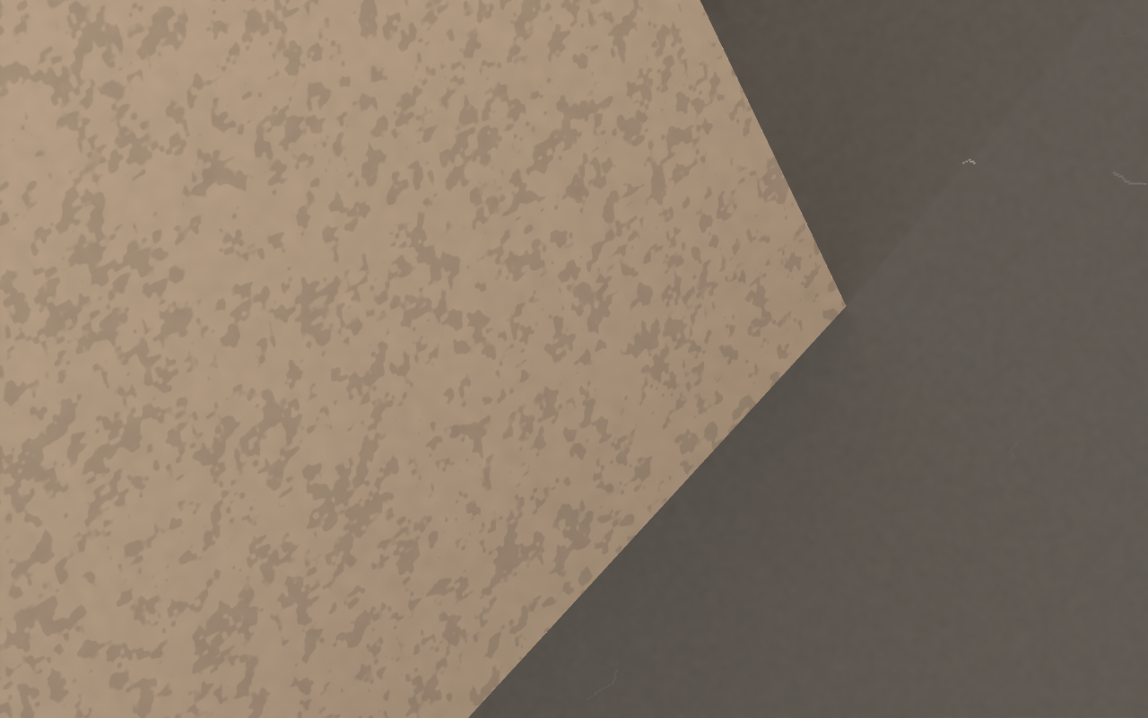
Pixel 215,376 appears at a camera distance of 17.7 inches.
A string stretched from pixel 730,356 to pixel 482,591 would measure 2.2 inches.
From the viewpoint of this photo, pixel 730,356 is 20.4 inches away.
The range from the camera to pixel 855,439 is 20.1 inches.
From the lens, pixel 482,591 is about 19.5 inches away.
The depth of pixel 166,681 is 18.1 inches.
